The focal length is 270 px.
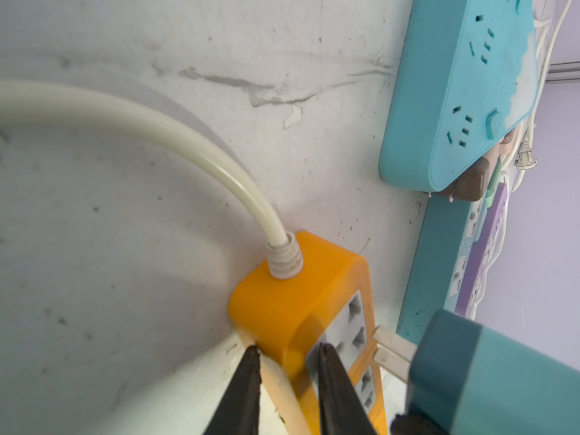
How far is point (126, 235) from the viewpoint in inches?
2.85

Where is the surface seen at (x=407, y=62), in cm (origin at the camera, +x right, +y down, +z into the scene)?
(6.5, -7.9, 14.3)

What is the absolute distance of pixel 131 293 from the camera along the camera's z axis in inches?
3.02

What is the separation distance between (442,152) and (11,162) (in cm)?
16.0

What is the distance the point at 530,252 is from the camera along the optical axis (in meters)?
0.630

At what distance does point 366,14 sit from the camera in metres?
0.118

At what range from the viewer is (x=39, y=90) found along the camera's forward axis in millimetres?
53

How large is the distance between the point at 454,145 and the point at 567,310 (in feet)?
2.349

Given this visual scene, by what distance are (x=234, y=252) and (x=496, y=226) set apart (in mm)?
372

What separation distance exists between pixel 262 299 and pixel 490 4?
0.173 metres

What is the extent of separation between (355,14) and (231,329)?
13.5 cm

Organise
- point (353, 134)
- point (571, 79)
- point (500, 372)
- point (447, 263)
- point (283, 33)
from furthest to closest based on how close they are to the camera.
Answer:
point (571, 79) → point (447, 263) → point (353, 134) → point (283, 33) → point (500, 372)

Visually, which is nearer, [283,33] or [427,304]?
[283,33]

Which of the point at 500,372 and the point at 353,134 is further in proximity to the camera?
the point at 353,134

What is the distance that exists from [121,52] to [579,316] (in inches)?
33.98

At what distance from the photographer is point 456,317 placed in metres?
0.082

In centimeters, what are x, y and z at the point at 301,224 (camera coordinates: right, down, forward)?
(0.5, 0.3, 12.1)

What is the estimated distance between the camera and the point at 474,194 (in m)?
0.179

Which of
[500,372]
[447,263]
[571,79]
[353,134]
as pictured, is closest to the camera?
[500,372]

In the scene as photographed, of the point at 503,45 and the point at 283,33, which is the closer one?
the point at 283,33

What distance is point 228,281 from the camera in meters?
0.100

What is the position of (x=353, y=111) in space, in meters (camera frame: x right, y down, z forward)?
(0.031, -0.048, 0.128)

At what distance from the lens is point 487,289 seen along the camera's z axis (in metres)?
0.673
